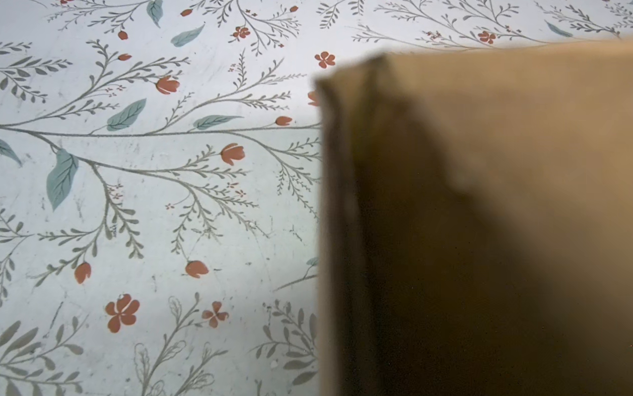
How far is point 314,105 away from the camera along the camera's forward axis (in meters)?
0.25

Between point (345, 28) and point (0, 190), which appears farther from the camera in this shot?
point (345, 28)

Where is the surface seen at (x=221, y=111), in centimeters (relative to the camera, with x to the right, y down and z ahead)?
(-6.4, -5.4, 24.0)

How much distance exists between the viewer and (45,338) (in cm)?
16.1

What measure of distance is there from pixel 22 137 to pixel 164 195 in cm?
9.9

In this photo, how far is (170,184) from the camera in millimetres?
208

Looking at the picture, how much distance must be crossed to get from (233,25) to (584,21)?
0.32 metres

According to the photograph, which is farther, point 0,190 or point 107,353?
point 0,190

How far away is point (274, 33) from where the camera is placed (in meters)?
0.28

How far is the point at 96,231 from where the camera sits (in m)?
0.19

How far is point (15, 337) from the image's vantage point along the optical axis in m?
0.16

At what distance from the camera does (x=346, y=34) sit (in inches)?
11.42

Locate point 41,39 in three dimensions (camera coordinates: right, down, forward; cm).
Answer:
(-19.9, -10.6, 26.5)

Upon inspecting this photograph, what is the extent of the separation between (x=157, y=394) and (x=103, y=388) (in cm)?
2.4

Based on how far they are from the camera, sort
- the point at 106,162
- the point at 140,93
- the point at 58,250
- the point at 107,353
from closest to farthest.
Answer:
1. the point at 107,353
2. the point at 58,250
3. the point at 106,162
4. the point at 140,93

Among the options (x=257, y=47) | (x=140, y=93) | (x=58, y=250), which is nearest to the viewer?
(x=58, y=250)

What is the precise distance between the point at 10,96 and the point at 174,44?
0.11 meters

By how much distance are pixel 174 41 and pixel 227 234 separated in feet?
0.53

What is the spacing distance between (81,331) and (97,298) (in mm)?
16

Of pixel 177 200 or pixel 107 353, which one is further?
pixel 177 200

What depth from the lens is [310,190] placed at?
0.21 meters

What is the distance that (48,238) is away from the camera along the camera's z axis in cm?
18.6

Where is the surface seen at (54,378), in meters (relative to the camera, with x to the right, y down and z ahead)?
(-0.119, 0.077, 0.152)
